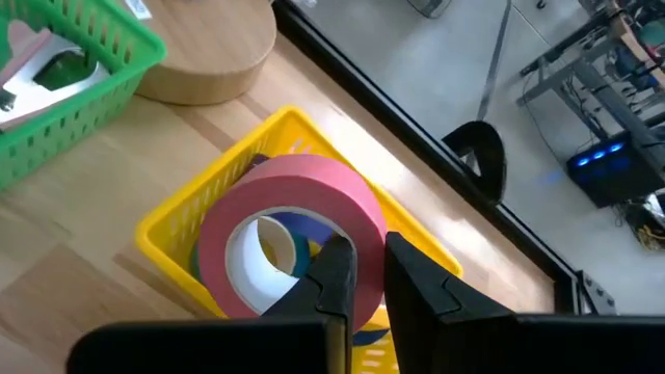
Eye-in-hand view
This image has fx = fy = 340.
the surface at 436,215 depth value: 32cm
the surface at 377,235 distance from lens: 10cm
range to the surface at 499,28: 345cm
the surface at 178,18 → the surface at 499,28 length: 398cm
3D distance between the surface at 532,134 and the surface at 436,215: 301cm
depth at the surface at 579,94: 301cm
camera-nearest of the surface at 231,207 and the surface at 532,134: The surface at 231,207
